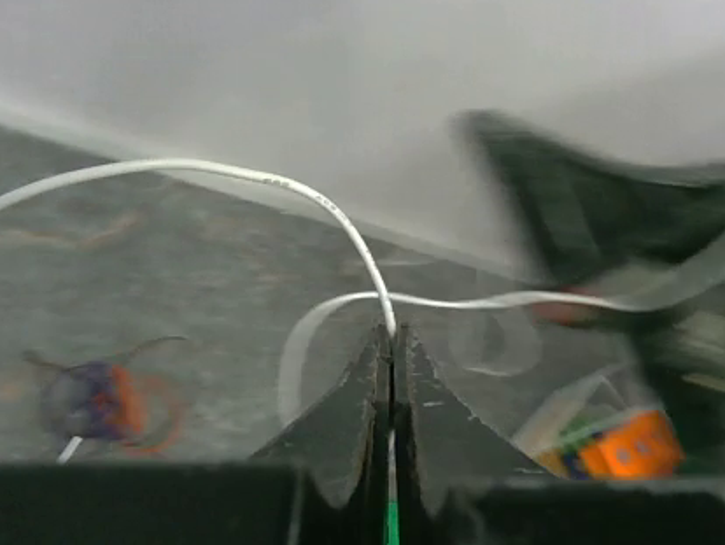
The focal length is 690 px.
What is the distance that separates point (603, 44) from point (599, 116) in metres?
0.108

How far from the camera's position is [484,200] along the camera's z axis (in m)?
0.897

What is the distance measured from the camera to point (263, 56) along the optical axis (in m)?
0.673

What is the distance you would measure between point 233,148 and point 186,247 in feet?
0.424

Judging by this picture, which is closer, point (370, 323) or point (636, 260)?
point (636, 260)

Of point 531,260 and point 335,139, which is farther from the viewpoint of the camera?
point 335,139

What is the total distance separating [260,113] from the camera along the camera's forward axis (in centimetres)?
73.6

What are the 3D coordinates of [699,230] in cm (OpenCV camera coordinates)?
(13.5, -1.7, 26.7)

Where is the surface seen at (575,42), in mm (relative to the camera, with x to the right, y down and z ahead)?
(217, -234, 683)

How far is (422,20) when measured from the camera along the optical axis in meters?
0.648

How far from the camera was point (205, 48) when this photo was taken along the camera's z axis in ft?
2.166

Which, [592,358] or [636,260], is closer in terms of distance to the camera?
[636,260]

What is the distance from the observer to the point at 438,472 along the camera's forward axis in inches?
3.00

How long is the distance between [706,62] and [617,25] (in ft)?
0.424

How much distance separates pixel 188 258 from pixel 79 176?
0.430ft

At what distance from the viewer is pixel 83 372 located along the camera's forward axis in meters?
0.613

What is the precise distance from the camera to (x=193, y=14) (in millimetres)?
627
